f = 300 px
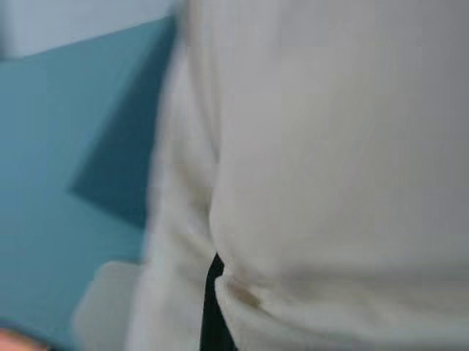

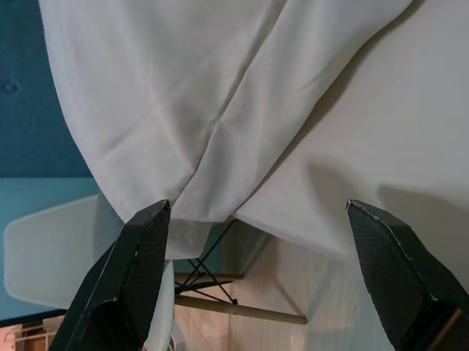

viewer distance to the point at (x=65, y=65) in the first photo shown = 878 mm
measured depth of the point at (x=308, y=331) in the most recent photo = 798 mm
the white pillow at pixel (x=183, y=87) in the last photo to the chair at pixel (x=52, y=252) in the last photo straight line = 909 mm
